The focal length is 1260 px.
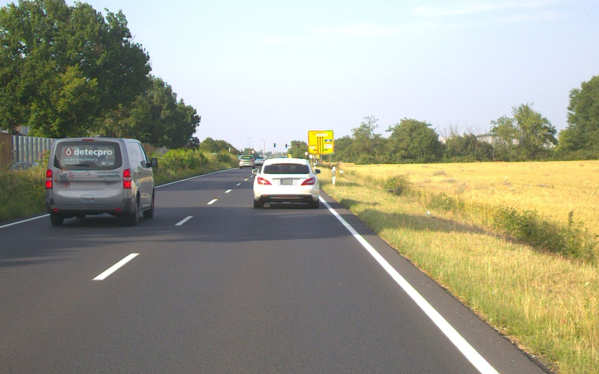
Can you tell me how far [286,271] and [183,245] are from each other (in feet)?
16.3

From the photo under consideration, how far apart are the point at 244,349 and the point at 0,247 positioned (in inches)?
435

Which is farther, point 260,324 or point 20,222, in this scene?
point 20,222

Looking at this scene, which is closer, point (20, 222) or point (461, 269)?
point (461, 269)

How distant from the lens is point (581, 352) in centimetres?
936

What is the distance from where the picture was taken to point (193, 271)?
16.3m

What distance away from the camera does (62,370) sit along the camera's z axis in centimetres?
873

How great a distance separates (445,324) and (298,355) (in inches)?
81.0

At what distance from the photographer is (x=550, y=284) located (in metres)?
14.7

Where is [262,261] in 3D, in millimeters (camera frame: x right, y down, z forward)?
(-521, 1037, 17668)

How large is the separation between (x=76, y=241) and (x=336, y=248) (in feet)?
15.3

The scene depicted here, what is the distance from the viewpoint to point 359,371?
8884 millimetres

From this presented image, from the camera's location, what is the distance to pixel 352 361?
9.18 meters

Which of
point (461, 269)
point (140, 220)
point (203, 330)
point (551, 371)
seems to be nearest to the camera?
point (551, 371)

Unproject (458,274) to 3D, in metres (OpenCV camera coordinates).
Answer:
(1.87, 1.03, 14.90)

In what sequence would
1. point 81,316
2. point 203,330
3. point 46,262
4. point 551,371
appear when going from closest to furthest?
point 551,371 → point 203,330 → point 81,316 → point 46,262

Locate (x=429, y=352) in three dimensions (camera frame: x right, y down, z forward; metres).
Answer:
(0.99, 1.27, 9.70)

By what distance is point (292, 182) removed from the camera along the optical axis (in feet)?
113

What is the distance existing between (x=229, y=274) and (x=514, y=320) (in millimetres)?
5316

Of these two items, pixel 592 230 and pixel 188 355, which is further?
pixel 592 230

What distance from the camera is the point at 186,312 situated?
40.4ft

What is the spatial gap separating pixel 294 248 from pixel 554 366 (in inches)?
426

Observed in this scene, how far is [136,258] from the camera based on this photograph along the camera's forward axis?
59.3 ft
